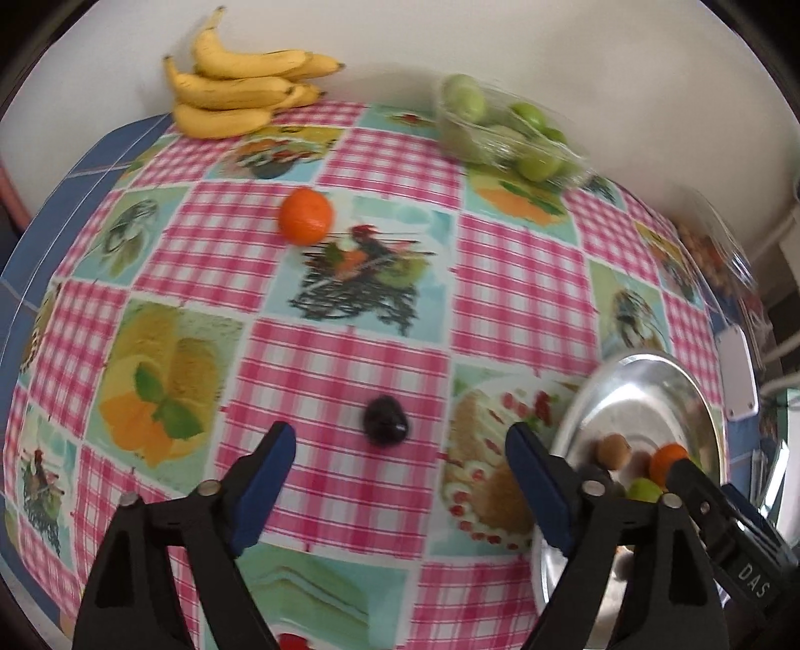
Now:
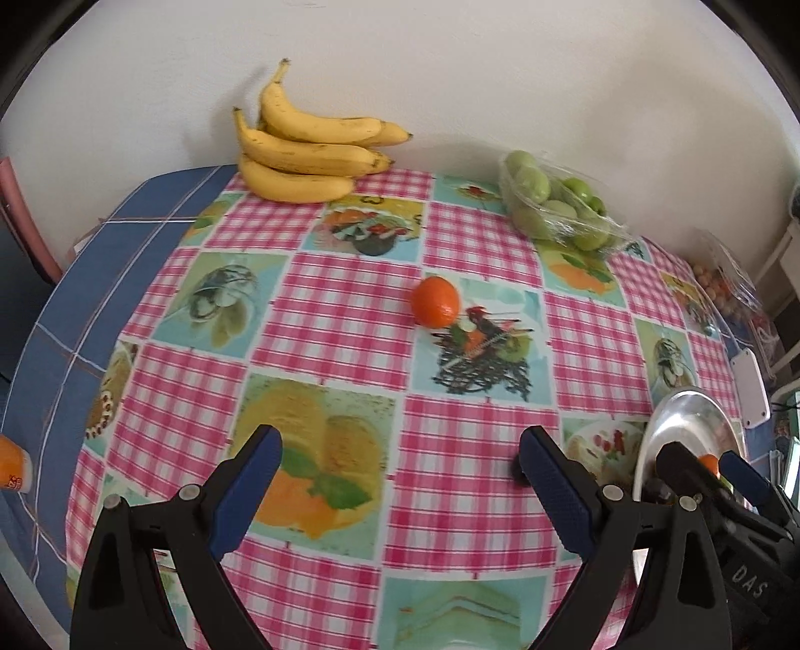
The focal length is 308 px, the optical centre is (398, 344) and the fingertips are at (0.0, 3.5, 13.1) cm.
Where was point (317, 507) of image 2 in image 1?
[157, 433]
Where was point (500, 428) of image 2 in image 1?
[360, 365]
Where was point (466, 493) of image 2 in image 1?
[303, 441]
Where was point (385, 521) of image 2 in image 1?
[212, 459]
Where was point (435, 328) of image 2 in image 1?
[308, 247]
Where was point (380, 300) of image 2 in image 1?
[259, 220]
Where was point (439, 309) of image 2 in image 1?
[304, 223]
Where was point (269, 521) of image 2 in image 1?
[122, 445]
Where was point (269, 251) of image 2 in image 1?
[177, 184]
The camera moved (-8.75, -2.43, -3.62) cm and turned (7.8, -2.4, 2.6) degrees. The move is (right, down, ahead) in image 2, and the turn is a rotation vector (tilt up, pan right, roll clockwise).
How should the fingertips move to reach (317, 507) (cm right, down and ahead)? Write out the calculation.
In image 1: (157, 433)
Lens distortion: too large to triangulate
Depth ≈ 17.3 cm
Right of the camera ≈ -5.2 cm
Down from the camera ≈ 10.5 cm
Offset = (right, down, depth) - fingertips = (-5.2, 10.5, 17.3) - (0.0, 3.5, 13.1) = (-5.2, 7.0, 4.2) cm
If I closed now, would that point be between the fingertips? no
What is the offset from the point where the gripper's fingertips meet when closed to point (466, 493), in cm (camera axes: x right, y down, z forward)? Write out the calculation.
In image 1: (303, 441)
Lens distortion: too large to triangulate
Depth ≈ 18.5 cm
Right of the camera ≈ 4.5 cm
Down from the camera ≈ 10.0 cm
Offset = (right, down, depth) - fingertips = (4.5, 10.0, 18.5) - (0.0, 3.5, 13.1) = (4.5, 6.5, 5.4) cm
If I closed now, would that point be between the fingertips? no
